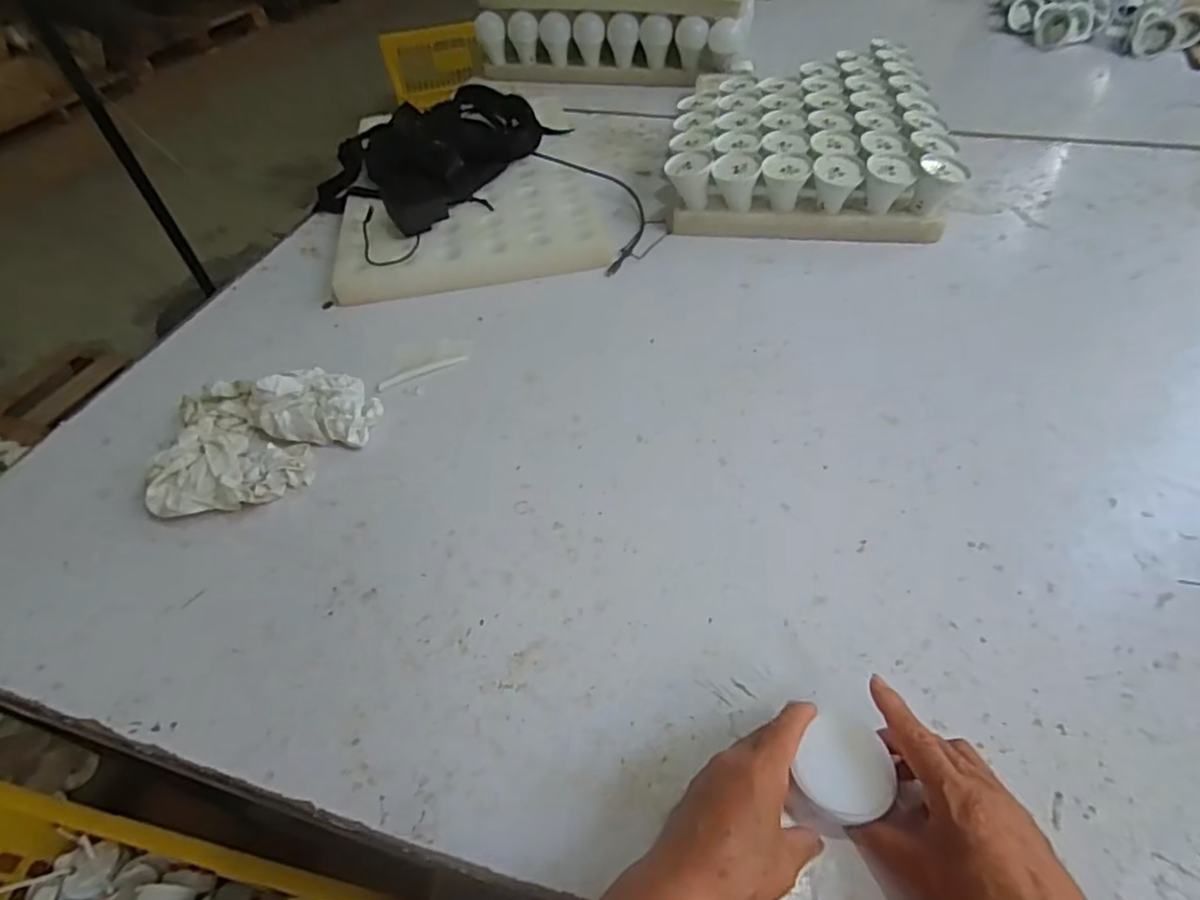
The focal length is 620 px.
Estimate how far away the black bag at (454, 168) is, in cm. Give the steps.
Endpoints: (314, 211), (548, 127)
Actual span ≈ 40.9 cm
Span in the image = sqrt((548 - 314)^2 + (211 - 127)^2) = 249 px
Depth = focal length * actual span / span in the image = 620 * 40.9 / 249 = 101.8 cm
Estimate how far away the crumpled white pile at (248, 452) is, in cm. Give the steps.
Endpoints: (155, 456), (375, 425)
Actual span ≈ 23.1 cm
Span in the image = sqrt((375 - 155)^2 + (456 - 425)^2) = 222 px
Depth = focal length * actual span / span in the image = 620 * 23.1 / 222 = 64.5 cm
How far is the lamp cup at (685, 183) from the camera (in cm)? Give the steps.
Endpoints: (690, 151), (690, 210)
Actual span ≈ 8.4 cm
Span in the image = 210 - 151 = 59 px
Depth = focal length * actual span / span in the image = 620 * 8.4 / 59 = 88.3 cm
